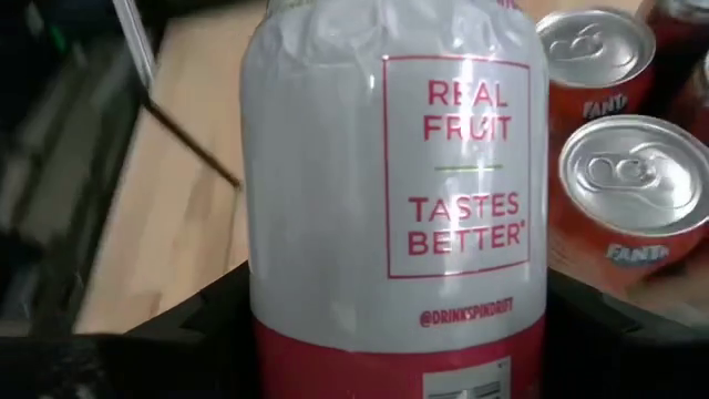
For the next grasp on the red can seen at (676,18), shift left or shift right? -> right
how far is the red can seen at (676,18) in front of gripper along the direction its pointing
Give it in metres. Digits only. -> 0.082
